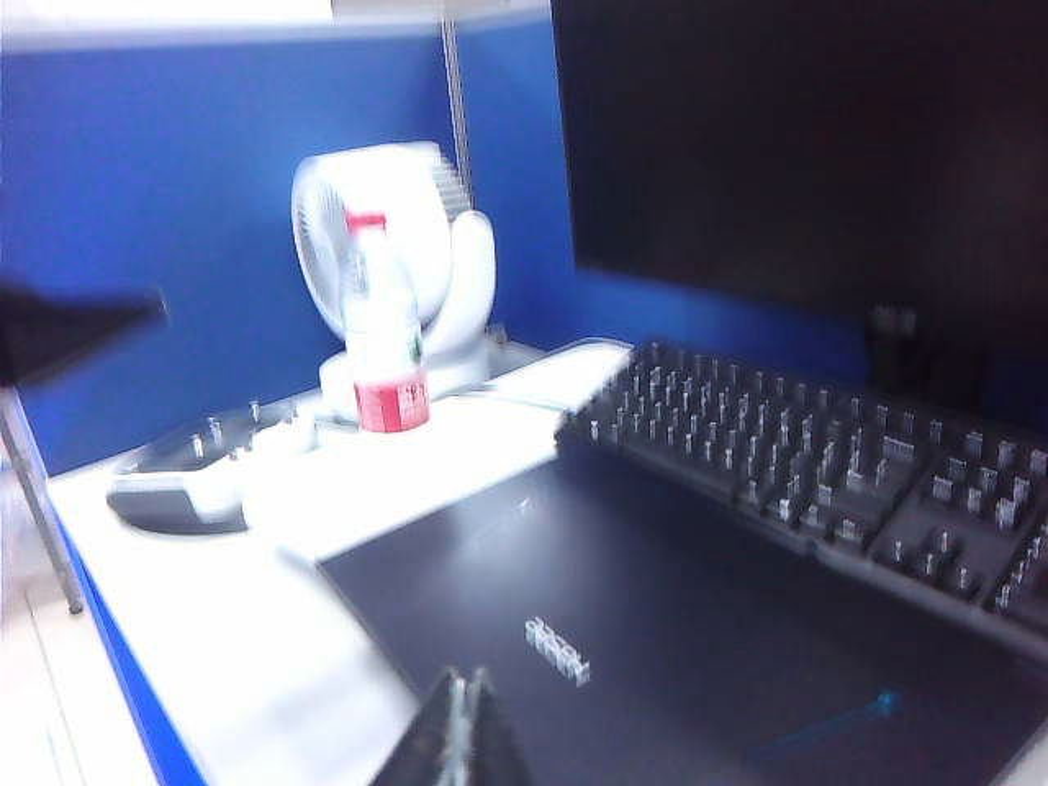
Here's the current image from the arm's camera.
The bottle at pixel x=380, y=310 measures 0.058 meters across.
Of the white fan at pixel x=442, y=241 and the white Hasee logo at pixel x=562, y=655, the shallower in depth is the white Hasee logo.
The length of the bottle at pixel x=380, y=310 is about 0.177 meters.
